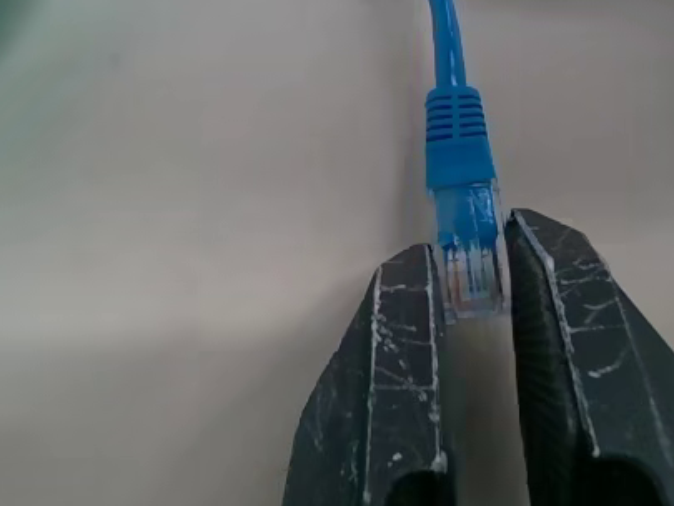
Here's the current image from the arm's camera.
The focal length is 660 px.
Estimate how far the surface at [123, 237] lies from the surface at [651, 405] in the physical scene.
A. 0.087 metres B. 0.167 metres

A

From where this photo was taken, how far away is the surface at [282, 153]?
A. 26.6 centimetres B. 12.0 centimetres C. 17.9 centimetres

B

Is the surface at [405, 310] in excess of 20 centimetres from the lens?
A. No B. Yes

A

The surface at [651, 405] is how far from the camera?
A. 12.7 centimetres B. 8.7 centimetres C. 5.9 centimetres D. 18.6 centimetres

C

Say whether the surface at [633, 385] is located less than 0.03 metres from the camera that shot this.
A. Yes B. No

B

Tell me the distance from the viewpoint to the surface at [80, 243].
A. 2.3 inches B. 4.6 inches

B

